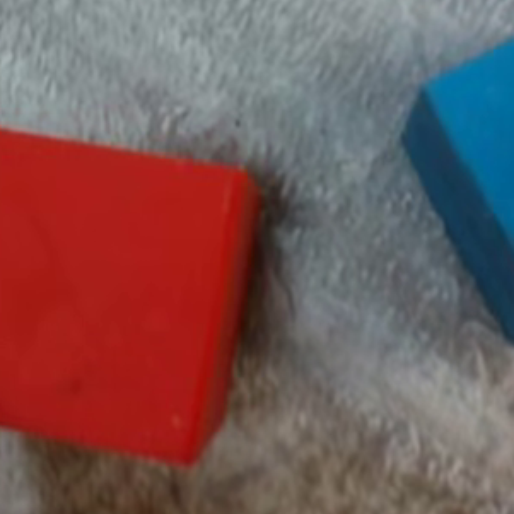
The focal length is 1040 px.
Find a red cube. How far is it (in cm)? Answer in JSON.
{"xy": [87, 297], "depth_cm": 14.3}
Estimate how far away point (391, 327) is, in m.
0.174
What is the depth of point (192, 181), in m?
0.143
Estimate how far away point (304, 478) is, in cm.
17.2
